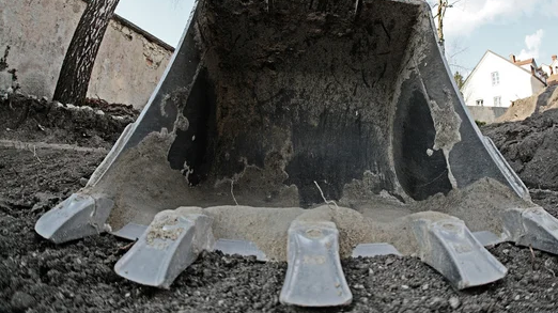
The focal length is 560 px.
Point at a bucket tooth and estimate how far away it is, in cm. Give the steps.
Position in the image: (167, 248)
Opposite edges: (124, 277), (210, 217)
Size in the image = sqrt((210 - 124)^2 + (277 - 217)^2) = 105 px
Actual size: about 20.0 cm
Distance = focal length * actual size / size in the image = 560 * 20.0 / 105 = 106.7 cm
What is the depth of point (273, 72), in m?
1.421
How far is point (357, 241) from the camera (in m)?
1.130
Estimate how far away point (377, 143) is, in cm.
139.1
